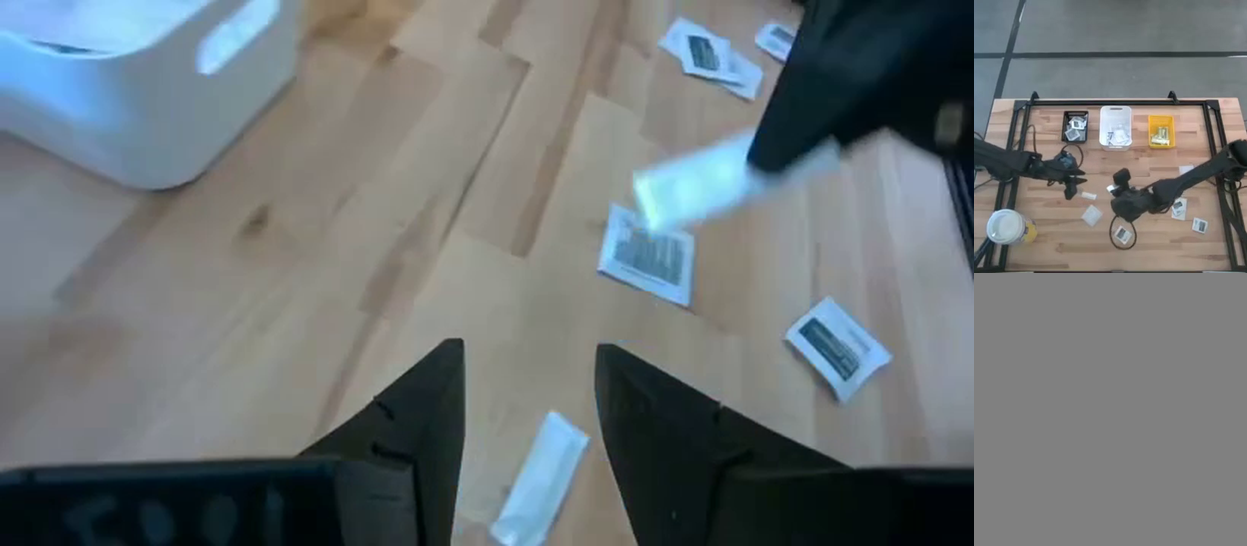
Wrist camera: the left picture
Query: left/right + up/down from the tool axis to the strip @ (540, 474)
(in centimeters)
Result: right 1.1 cm, down 9.7 cm
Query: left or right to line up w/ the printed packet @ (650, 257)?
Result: right
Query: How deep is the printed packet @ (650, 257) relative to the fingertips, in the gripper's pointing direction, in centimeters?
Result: approx. 17.6 cm
